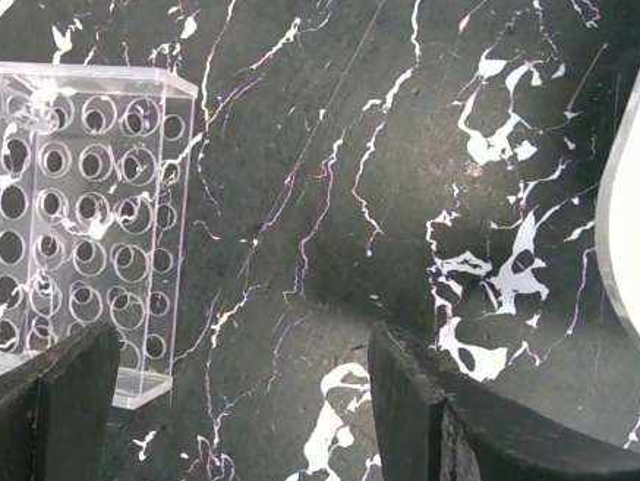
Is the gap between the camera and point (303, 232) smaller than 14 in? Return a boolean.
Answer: true
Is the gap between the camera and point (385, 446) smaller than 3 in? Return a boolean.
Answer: false
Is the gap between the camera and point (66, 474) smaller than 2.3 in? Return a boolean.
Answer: false
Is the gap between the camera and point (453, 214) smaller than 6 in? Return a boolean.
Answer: false
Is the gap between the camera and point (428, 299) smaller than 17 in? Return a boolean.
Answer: true
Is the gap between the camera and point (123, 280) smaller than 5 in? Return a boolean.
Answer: false
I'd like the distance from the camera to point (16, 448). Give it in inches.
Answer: 3.4
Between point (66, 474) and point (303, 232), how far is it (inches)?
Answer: 6.5
